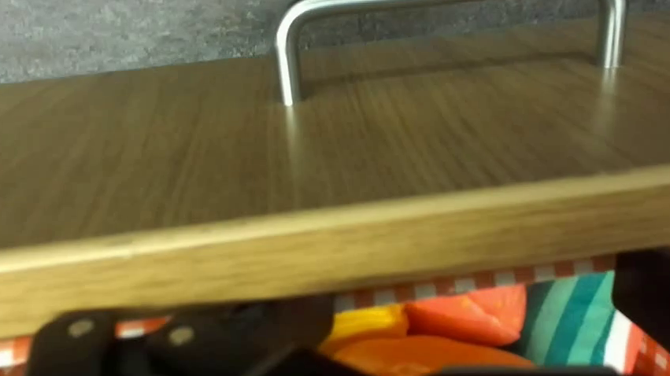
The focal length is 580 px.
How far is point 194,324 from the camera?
0.11 metres

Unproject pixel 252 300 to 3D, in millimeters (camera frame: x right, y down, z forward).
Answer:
(-17, 23, 118)

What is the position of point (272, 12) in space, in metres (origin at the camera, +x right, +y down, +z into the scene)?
(-0.099, -0.277, 0.900)

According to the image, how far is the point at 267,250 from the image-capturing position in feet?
0.39

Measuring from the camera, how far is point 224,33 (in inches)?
35.50

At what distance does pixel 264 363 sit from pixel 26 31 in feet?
3.02

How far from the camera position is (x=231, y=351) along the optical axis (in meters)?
0.10

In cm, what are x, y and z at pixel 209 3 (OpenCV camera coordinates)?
(-19.2, -28.4, 88.0)

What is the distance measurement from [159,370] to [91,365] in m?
0.01

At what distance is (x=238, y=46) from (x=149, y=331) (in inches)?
33.65

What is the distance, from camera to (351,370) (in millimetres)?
90

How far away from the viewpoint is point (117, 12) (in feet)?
2.83

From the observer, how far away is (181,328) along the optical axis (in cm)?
10.8

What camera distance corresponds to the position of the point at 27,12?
846mm

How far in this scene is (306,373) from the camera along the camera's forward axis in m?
0.09
